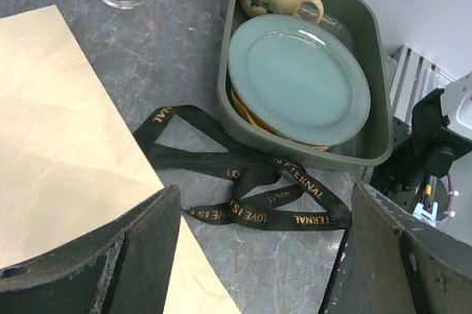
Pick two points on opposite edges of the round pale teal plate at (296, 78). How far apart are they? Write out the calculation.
Real size ~ 21.9 cm
Edges: (239, 27), (357, 132)
Size in the image = sqrt((357 - 239)**2 + (132 - 27)**2) = 158 px
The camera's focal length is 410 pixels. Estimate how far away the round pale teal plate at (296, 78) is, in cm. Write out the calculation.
Distance = focal length * real size / size in the image = 410 * 21.9 / 158 = 56.8 cm
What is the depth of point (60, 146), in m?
0.435
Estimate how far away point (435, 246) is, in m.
0.088
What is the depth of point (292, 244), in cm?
49.3
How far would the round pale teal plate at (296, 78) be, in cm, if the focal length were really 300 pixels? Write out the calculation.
Distance = focal length * real size / size in the image = 300 * 21.9 / 158 = 41.6 cm
